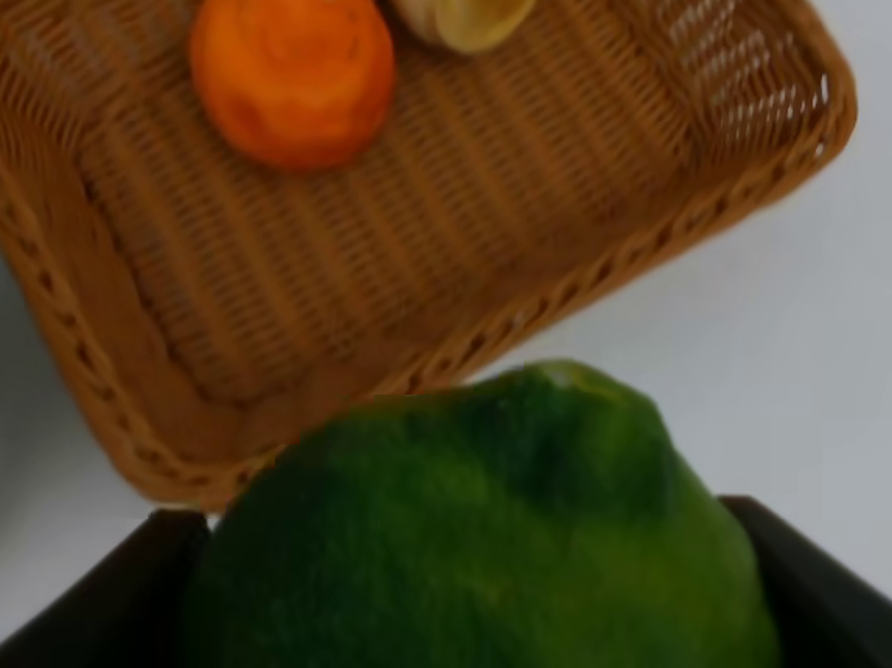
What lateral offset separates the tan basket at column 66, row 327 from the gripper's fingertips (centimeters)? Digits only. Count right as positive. -11.3
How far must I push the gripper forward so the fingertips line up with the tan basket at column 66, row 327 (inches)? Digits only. 6.3
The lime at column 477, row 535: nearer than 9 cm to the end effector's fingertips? yes
